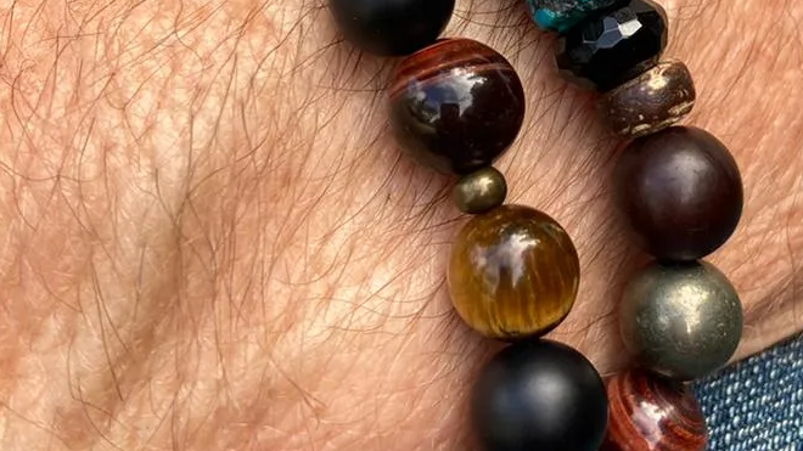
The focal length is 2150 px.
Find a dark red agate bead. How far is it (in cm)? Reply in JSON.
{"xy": [456, 105], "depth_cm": 15.8}
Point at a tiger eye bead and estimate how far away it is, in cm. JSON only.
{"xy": [512, 272], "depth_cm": 15.8}
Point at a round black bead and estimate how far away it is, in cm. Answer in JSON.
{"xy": [539, 410], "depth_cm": 15.5}
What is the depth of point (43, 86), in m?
0.160
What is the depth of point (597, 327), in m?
0.169
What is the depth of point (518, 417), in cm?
15.5
